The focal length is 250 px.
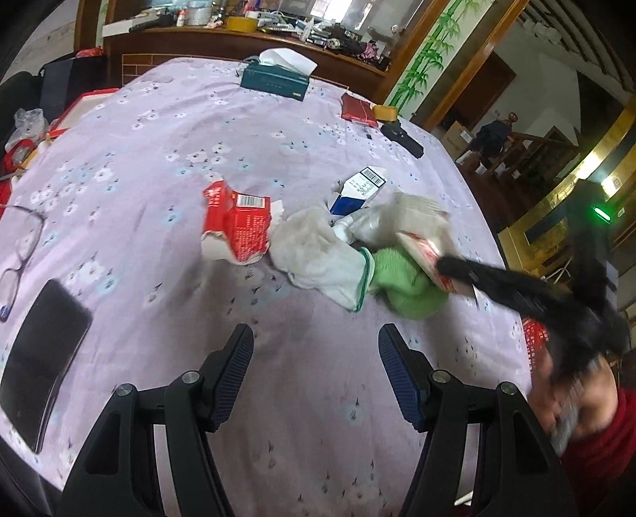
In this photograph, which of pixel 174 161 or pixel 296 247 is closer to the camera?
pixel 296 247

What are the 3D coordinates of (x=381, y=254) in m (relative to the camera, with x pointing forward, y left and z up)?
(0.220, -0.060, 0.009)

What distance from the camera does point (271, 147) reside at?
12.73 inches

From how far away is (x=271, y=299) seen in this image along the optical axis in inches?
8.44

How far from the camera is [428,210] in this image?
0.202 m

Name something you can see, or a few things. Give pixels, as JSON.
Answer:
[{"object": "phone", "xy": [43, 358]}]

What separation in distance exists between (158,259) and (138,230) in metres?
0.042

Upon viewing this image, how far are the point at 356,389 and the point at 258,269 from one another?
0.142 meters

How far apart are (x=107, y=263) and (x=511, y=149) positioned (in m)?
3.570

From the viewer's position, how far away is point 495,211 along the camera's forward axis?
2.119 m

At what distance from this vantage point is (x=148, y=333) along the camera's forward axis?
15.8 cm

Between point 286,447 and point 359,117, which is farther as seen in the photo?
point 359,117

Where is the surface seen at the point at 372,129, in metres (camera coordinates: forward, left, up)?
(0.482, -0.127, 0.306)

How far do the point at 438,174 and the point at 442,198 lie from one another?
0.321 feet

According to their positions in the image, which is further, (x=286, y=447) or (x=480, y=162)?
(x=480, y=162)

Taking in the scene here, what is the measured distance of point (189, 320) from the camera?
0.583 feet

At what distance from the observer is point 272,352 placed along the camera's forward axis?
0.190 metres

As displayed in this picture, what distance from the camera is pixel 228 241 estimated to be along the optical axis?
0.206 meters
